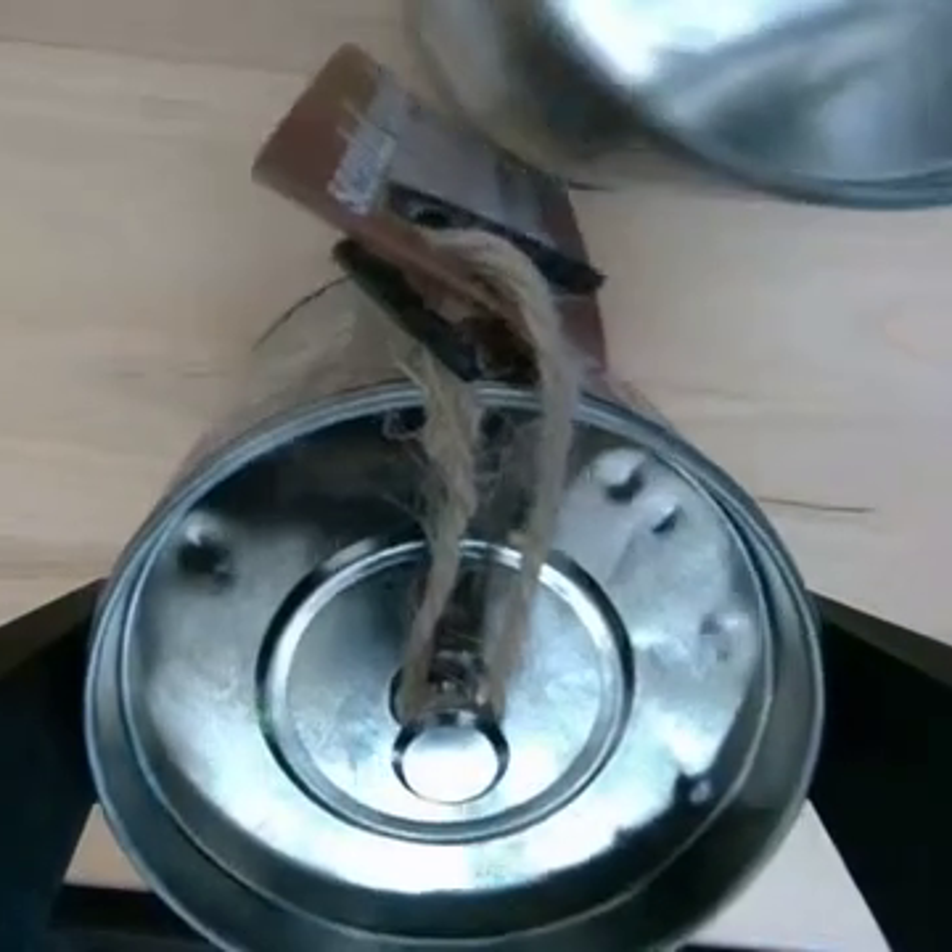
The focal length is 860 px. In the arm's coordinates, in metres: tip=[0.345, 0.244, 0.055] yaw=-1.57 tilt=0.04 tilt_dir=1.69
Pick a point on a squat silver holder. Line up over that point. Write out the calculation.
Squat silver holder: at (445, 715)
Going straight down, the gripper lands at: (456, 617)
Offset right in the image ≈ -0.002 m
Offset up in the image ≈ 0.002 m
Image right, in the arm's axes = (cos(yaw), sin(yaw)) = (cos(-1.57), sin(-1.57)) = (0.001, -1.000)
Image up, in the arm's axes = (-sin(yaw), cos(yaw)) = (1.000, 0.001)
Move = offset right × image right + offset up × image up = -0.002 × (0.001, -1.000) + 0.002 × (1.000, 0.001) = (0.002, 0.002) m
Target = tip + move = (0.345, 0.244) + (0.002, 0.002) = (0.347, 0.246) m
Length of the move = √(0.002² + 0.002²) = 0.003 m
Lined up before moving (within 0.02 m)? 0.003 < 0.02, so yes
